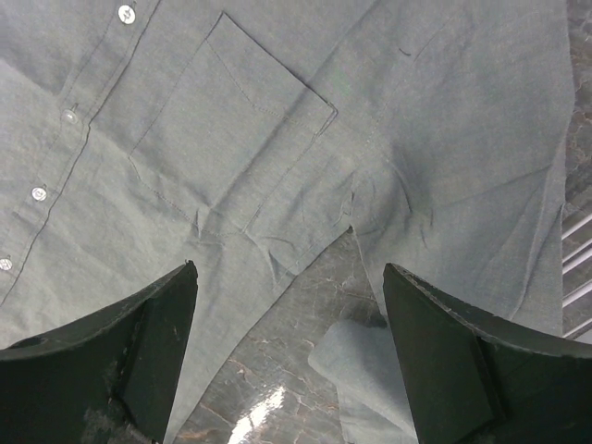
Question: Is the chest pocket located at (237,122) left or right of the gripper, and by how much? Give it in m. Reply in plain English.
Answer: Relative to the jaws, the side-to-side position of the chest pocket located at (237,122) is 0.041 metres left.

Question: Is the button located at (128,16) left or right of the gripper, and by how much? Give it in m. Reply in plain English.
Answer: Relative to the jaws, the side-to-side position of the button located at (128,16) is 0.118 metres left.

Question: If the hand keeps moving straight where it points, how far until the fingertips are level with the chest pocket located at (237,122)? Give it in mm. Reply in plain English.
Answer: The remaining forward travel before the fingers are even with the chest pocket located at (237,122) is 158 millimetres.

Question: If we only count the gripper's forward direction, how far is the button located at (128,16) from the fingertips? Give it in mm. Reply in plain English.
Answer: For the fingertips to be even with the button located at (128,16), the arm must advance 205 millimetres.

